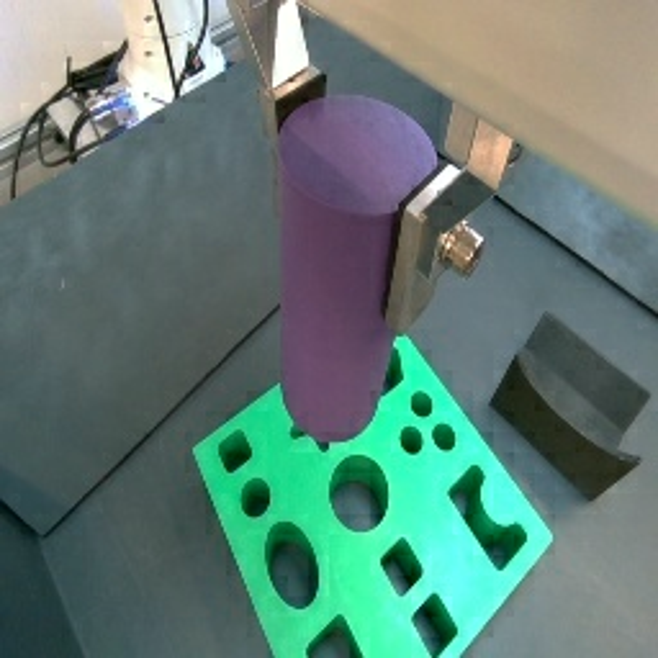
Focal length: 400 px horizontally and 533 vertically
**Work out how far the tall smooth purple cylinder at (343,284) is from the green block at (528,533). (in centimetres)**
30.9 centimetres

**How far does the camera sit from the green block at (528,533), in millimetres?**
Approximately 342 millimetres.

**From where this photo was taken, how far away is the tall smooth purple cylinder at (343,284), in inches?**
Maybe 4.9 inches.

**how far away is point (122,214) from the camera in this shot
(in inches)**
The camera is 15.8 inches from point (122,214).

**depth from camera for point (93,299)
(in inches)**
I'd estimate 15.3 inches.

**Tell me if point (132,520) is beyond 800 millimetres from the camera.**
no

